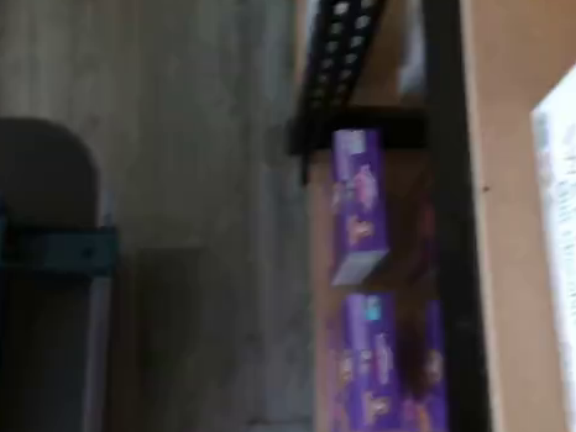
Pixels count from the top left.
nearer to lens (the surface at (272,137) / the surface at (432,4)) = The surface at (432,4)
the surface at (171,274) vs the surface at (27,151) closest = The surface at (27,151)
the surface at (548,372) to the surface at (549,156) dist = 0.092 m
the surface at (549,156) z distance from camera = 0.319 m
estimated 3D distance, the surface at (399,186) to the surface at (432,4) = 0.626 m
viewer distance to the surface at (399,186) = 1.018 m
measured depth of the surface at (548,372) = 0.305 m
